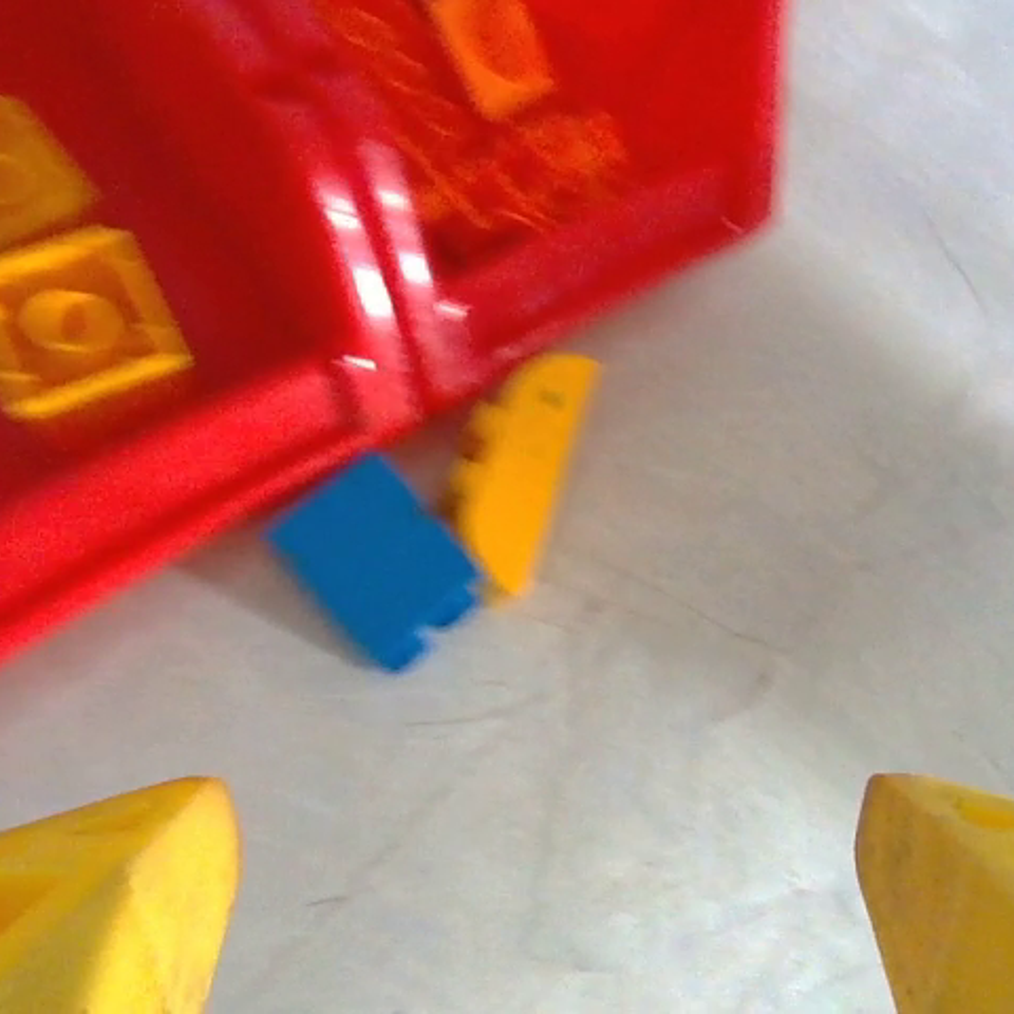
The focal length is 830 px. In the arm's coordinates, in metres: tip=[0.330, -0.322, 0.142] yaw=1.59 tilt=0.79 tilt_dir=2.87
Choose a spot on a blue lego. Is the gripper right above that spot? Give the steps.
Blue lego: pixel (372, 560)
Going straight down, the gripper lands at: (408, 793)
Gap right in the image ≈ -0.013 m
Gap up in the image ≈ 0.049 m
Image right, in the arm's axes = (cos(yaw), sin(yaw)) = (cos(1.59), sin(1.59)) = (-0.019, 1.000)
Image up, in the arm's axes = (-sin(yaw), cos(yaw)) = (-1.000, -0.019)
Move = gap right × image right + gap up × image up = -0.013 × (-0.019, 1.000) + 0.049 × (-1.000, -0.019) = (-0.049, -0.014) m
Target = tip + move = (0.330, -0.322) + (-0.049, -0.014) = (0.281, -0.336) m
Distance to move = √((-0.049)² + (-0.014)²) = 0.051 m
Lined up (within 0.02 m)? 0.051 ≥ 0.02, so no
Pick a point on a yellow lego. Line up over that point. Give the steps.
Yellow lego: pixel (520, 465)
Going straight down, the gripper lands at: (408, 793)
Gap right in the image ≈ 0.020 m
Gap up in the image ≈ 0.074 m
Image right, in the arm's axes = (cos(yaw), sin(yaw)) = (cos(1.59), sin(1.59)) = (-0.019, 1.000)
Image up, in the arm's axes = (-sin(yaw), cos(yaw)) = (-1.000, -0.019)
Move = gap right × image right + gap up × image up = 0.020 × (-0.019, 1.000) + 0.074 × (-1.000, -0.019) = (-0.074, 0.019) m
Target = tip + move = (0.330, -0.322) + (-0.074, 0.019) = (0.256, -0.303) m
Distance to move = √((-0.074)² + 0.019²) = 0.076 m
Already lined up (within 0.02 m)? 0.076 ≥ 0.02, so no
